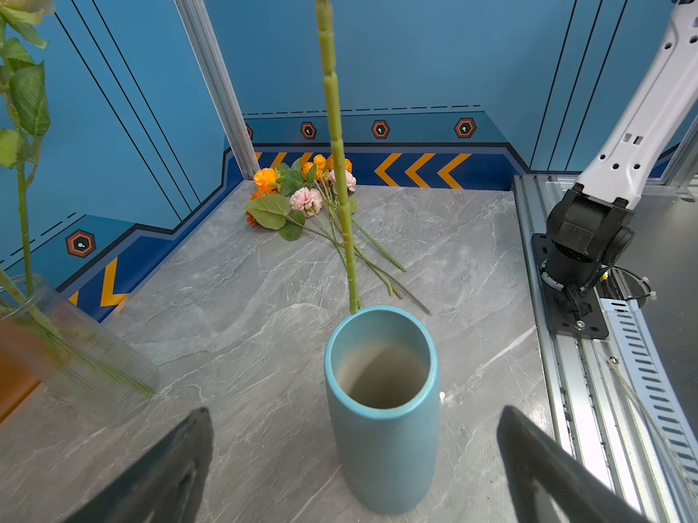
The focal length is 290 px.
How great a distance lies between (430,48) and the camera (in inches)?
22.84

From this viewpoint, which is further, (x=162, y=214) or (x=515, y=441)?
(x=162, y=214)

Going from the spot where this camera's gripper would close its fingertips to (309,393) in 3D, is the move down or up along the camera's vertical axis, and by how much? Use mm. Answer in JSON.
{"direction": "down", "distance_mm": 116}

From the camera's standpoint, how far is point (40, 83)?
26.3 centimetres

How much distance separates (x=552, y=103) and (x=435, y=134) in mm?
234

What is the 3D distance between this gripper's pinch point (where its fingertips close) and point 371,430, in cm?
8.6

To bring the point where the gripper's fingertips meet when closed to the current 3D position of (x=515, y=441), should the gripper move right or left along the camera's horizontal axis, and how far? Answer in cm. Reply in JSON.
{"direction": "right", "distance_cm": 4.8}

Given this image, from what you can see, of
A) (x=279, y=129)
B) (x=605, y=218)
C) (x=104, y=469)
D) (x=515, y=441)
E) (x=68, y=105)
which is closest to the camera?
(x=515, y=441)

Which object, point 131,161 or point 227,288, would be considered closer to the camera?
point 227,288

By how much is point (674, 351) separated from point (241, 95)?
3.146ft

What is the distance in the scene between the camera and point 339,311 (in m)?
0.485

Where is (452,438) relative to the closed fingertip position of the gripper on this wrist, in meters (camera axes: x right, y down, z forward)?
(0.117, 0.141, 0.242)

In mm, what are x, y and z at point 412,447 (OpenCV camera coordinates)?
(41, 112, 190)

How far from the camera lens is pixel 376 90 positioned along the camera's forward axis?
0.664m

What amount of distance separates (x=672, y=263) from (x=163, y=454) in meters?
0.680

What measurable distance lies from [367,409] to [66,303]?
0.389 m

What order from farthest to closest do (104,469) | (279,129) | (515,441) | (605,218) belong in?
1. (279,129)
2. (104,469)
3. (605,218)
4. (515,441)

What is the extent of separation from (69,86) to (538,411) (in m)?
0.825

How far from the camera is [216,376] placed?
436 millimetres

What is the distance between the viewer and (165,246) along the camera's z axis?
2.250 feet

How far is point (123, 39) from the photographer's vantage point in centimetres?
55.4

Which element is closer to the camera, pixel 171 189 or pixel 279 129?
pixel 171 189

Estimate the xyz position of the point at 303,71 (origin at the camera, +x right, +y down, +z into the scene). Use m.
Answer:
(-0.106, -0.418, 0.684)

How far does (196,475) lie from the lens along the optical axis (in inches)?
3.35

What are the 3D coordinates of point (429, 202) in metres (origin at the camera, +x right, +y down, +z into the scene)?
(0.181, -0.125, 0.657)

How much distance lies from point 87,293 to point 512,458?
0.701 m

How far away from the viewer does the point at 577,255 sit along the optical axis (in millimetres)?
399
